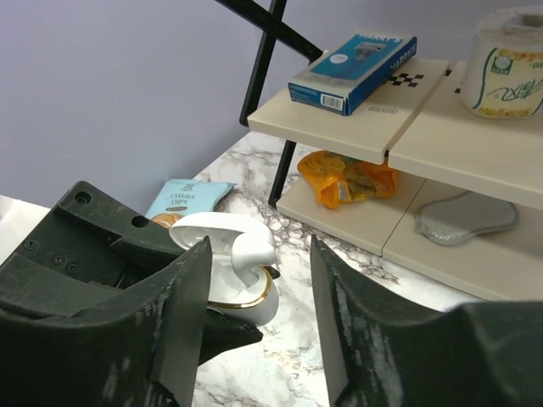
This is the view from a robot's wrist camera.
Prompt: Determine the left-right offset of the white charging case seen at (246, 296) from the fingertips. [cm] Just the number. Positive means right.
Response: -0.6

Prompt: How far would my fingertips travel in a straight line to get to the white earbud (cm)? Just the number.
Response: 1.5

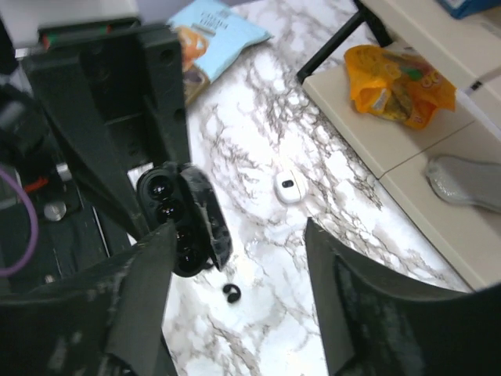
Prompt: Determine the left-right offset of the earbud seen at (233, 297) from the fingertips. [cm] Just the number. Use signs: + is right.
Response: -1.9

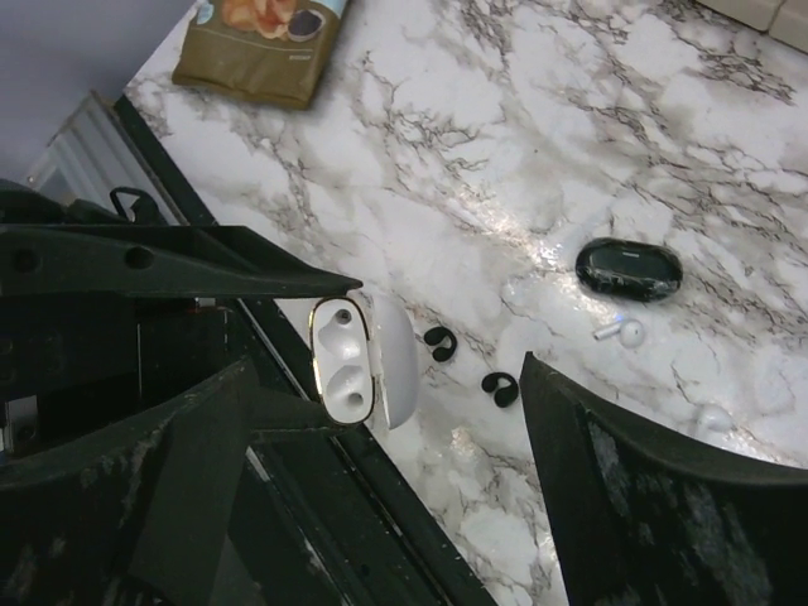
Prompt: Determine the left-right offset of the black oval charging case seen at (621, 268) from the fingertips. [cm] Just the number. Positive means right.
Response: +14.8

